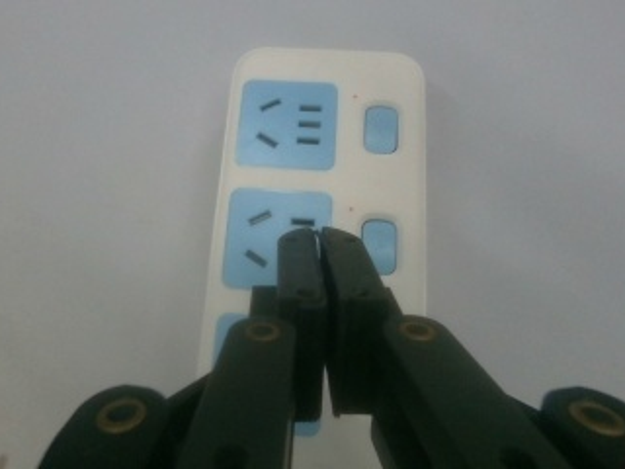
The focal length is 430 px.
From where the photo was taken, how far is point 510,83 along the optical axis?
0.628 ft

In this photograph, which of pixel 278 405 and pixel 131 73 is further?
pixel 131 73

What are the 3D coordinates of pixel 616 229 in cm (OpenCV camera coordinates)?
(12.0, -0.2, 17.7)

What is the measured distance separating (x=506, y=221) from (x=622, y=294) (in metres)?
0.05

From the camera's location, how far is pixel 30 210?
168 millimetres

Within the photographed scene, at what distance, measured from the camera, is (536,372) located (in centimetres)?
16.2

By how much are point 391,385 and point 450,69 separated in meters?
0.16

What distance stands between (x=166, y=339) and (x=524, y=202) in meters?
0.15

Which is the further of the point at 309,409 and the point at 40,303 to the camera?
the point at 40,303

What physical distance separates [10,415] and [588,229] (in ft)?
0.77

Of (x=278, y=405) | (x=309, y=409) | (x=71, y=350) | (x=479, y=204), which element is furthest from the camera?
(x=479, y=204)

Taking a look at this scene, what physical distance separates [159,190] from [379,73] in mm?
99

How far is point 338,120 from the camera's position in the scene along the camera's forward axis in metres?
0.15

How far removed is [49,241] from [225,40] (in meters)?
0.12

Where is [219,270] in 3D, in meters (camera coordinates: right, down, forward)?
(-0.030, 0.012, 0.136)

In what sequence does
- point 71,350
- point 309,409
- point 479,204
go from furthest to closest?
1. point 479,204
2. point 71,350
3. point 309,409

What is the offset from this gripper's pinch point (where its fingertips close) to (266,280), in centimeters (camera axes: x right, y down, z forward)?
(-1.5, 0.6, 2.3)

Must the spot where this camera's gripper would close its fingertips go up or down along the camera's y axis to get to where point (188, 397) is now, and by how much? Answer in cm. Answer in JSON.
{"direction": "down", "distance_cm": 1.7}

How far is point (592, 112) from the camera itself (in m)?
0.19

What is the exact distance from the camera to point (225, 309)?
0.13 m

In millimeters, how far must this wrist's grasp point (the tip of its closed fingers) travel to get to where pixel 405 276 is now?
40

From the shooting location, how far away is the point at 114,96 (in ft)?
0.60

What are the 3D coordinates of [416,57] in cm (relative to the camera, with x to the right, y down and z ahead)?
(4.6, -7.9, 19.3)

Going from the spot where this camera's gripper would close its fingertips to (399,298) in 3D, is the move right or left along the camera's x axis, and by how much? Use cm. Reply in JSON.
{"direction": "right", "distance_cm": 2.8}

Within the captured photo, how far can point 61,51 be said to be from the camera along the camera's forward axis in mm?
187

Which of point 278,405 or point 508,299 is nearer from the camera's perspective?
point 278,405

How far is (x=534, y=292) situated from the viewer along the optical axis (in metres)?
0.17
